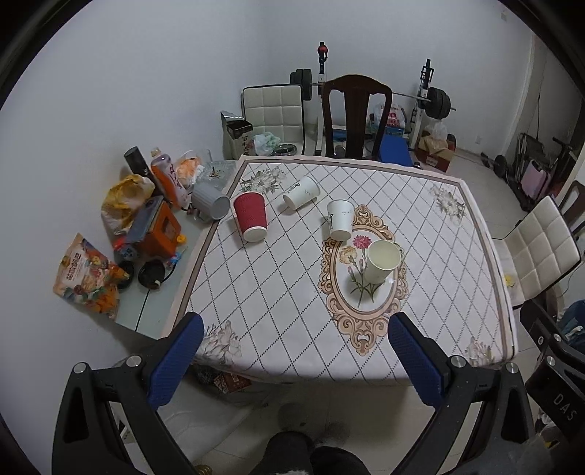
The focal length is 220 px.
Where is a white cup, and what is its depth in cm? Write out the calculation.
Location: (339, 219)
Edges: (340, 199), (340, 241)
Size in pixels = 241 - 199 = 42 px
Real size ≈ 10.4 cm
Depth = focal length · real size / size in pixels = 220 · 10.4 / 42 = 54.5 cm
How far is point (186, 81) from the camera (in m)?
0.671
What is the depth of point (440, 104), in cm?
137.0
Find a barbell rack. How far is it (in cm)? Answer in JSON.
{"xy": [425, 101], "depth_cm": 149.6}
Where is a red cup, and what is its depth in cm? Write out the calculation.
Location: (251, 216)
Edges: (247, 192), (253, 242)
Size in pixels = √((253 - 247)² + (242 - 192)²) = 50 px
Real size ≈ 13.0 cm
Depth = focal length · real size / size in pixels = 220 · 13.0 / 50 = 57.2 cm
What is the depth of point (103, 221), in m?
0.465
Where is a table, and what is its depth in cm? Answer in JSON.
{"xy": [256, 292], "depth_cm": 49.0}
